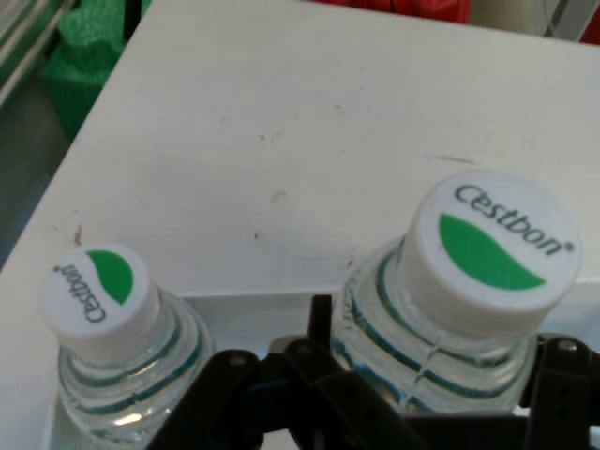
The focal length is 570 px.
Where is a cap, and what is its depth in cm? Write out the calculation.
Position in the image: (100, 307)
Opposite edges: (74, 250), (128, 357)
Apparent size = √((128 - 74)² + (357 - 250)²) = 120 px
Physical size ≈ 3.6 cm
Distance from the camera = focal length · physical size / apparent size = 570 · 3.6 / 120 = 17.1 cm
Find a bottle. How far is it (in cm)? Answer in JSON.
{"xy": [134, 342], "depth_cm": 17.0}
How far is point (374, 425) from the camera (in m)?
0.097
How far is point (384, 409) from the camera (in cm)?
10.2
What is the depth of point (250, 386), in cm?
12.6
